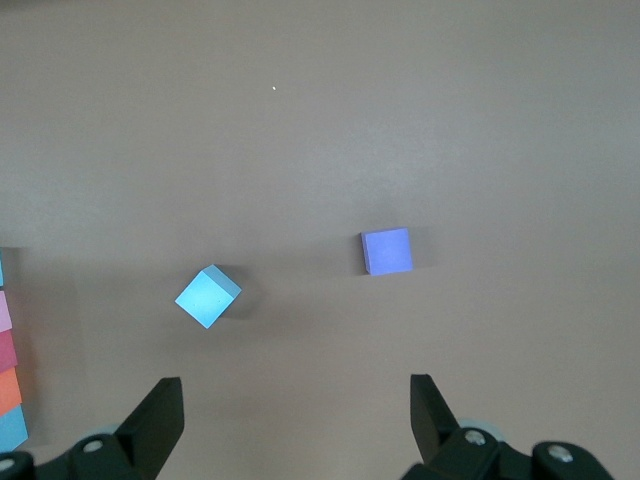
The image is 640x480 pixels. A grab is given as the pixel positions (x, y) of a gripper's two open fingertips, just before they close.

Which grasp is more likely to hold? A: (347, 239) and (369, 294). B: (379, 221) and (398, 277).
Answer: B

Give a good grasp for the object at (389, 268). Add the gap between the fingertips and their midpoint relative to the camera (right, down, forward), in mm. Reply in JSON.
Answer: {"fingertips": [[357, 253], [412, 246]], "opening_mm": 80, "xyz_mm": [91, 12, 563]}

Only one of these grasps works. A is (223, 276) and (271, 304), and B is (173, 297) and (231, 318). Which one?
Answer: B

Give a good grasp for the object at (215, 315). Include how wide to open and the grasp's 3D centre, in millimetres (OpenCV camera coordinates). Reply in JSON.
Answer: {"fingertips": [[189, 276], [232, 312]], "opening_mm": 82, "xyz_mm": [-164, 78, 571]}

